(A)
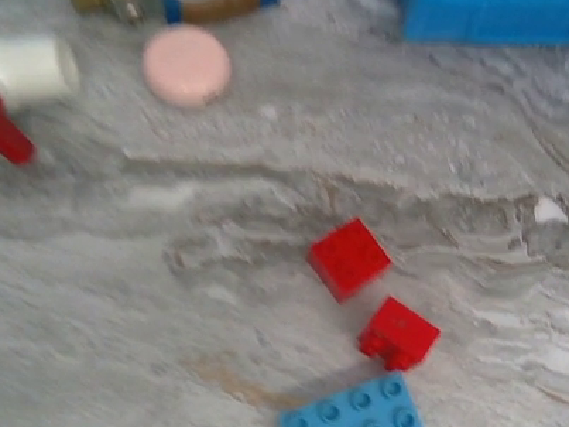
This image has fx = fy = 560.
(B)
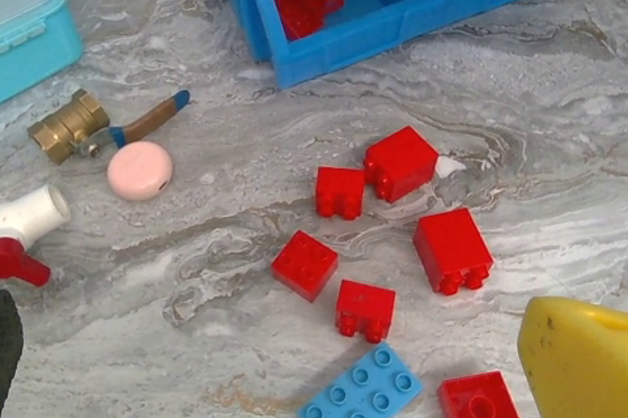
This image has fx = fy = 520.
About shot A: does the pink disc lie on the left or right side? Left
